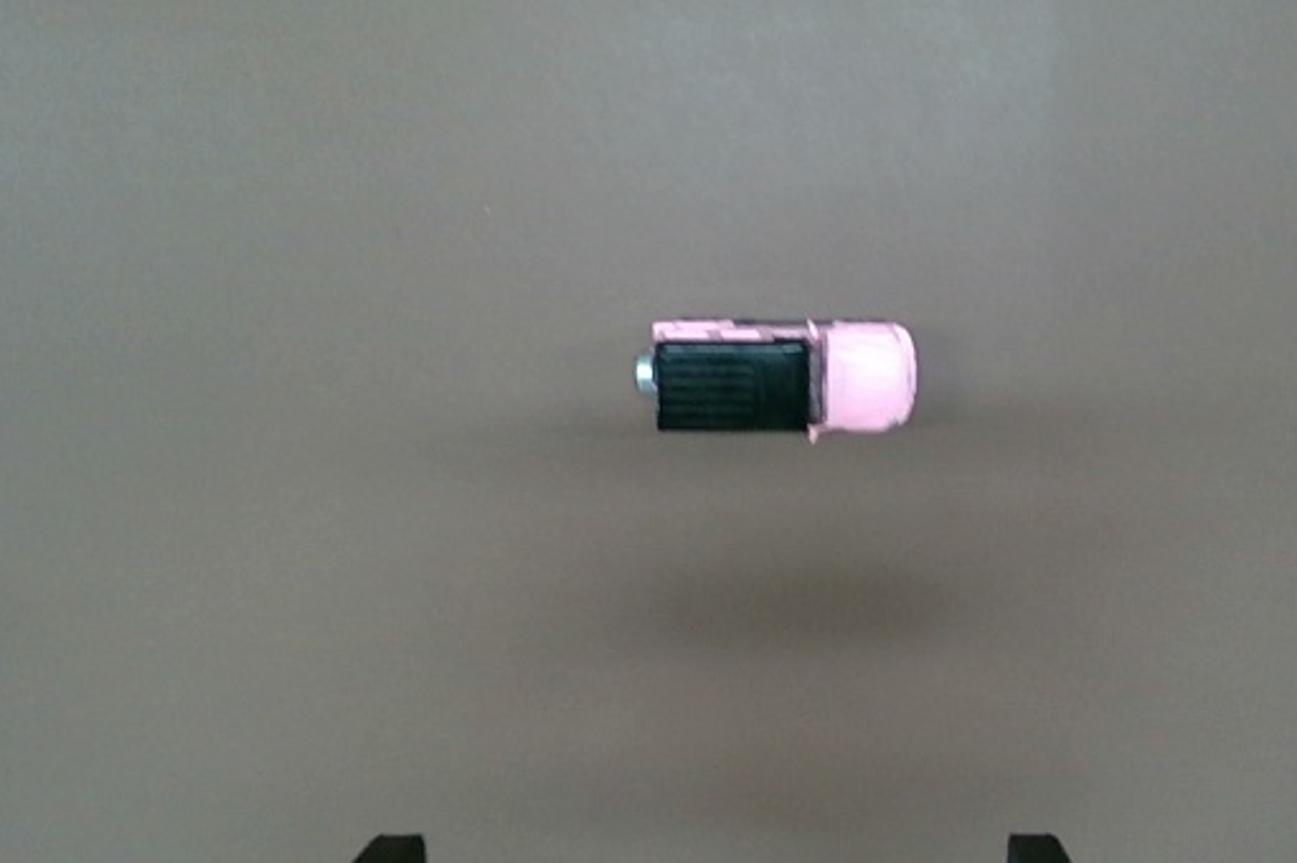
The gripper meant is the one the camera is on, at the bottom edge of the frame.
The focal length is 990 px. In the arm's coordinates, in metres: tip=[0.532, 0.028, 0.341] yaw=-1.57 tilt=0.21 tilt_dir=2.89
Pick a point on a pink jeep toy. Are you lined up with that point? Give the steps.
Pink jeep toy: pixel (790, 376)
Going straight down, the gripper lands at: (792, 422)
Gap right in the picture: about 0.000 m
Gap up in the picture: about 0.021 m
Picture right, in the arm's axes = (cos(yaw), sin(yaw)) = (cos(-1.57), sin(-1.57)) = (0.001, -1.000)
Picture up, in the arm's axes = (-sin(yaw), cos(yaw)) = (1.000, 0.001)
Move = gap right * picture right + gap up * picture up = 0.000 * (0.001, -1.000) + 0.021 * (1.000, 0.001) = (0.021, 0.000) m
Goal = tip + move = (0.532, 0.028) + (0.021, 0.000) = (0.553, 0.028) m
Length of the move = sqrt(0.021^2 + 0.000^2) = 0.021 m
Lined up (within 0.02 m)? 0.021 >= 0.02, so no
